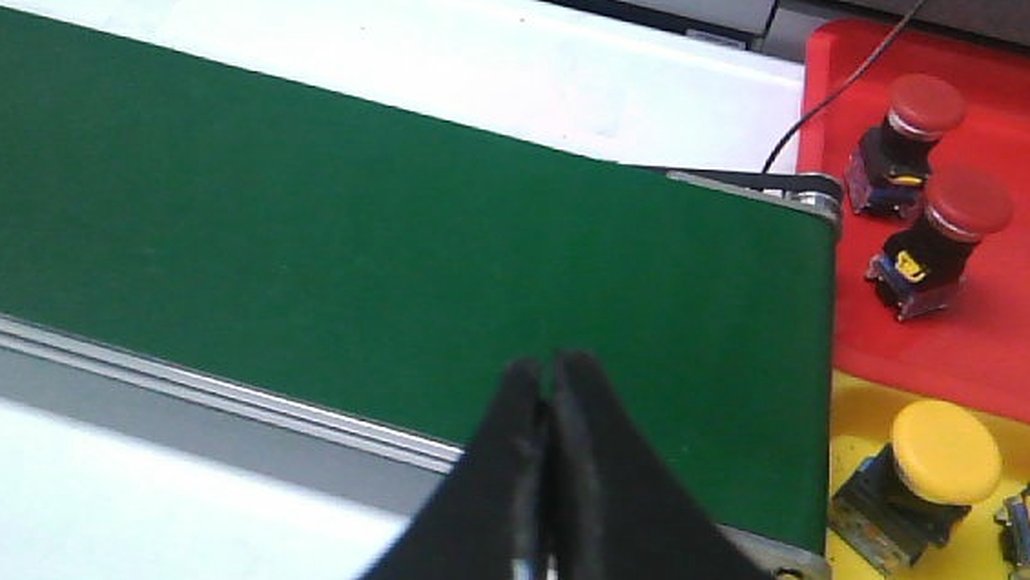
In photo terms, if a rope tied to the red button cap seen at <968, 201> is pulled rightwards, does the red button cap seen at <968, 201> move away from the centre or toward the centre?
away from the centre
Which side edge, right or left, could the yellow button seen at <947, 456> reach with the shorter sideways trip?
right
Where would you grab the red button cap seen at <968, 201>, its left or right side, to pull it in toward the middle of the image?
left
